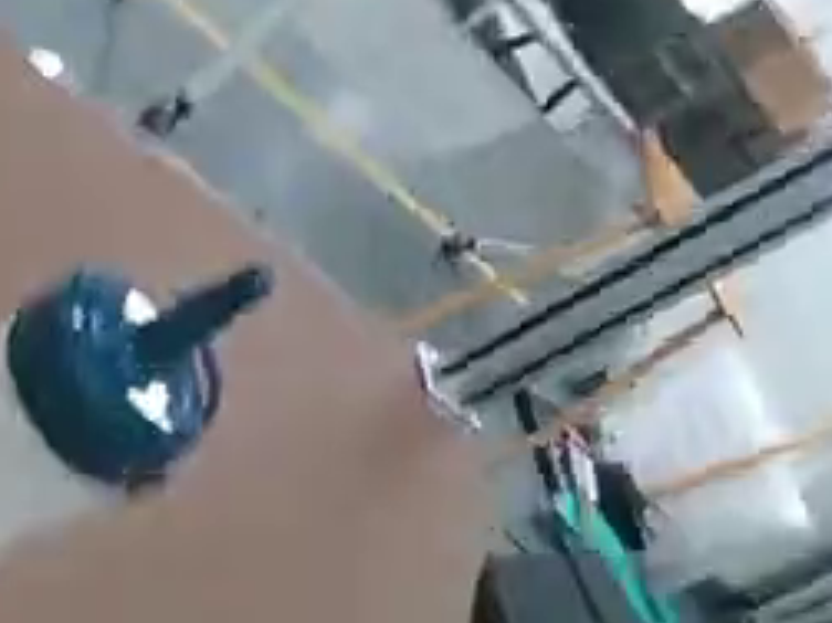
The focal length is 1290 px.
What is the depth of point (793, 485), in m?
3.413
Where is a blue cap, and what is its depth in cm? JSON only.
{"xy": [117, 379], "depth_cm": 30.4}
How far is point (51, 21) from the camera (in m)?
2.568
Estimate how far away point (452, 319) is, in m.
3.467
